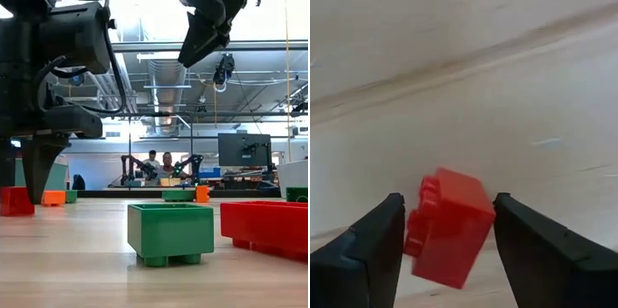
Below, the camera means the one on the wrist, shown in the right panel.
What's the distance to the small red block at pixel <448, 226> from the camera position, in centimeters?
about 9.2 centimeters
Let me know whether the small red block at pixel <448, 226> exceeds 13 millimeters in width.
yes
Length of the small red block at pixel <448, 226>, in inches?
about 1.7 inches
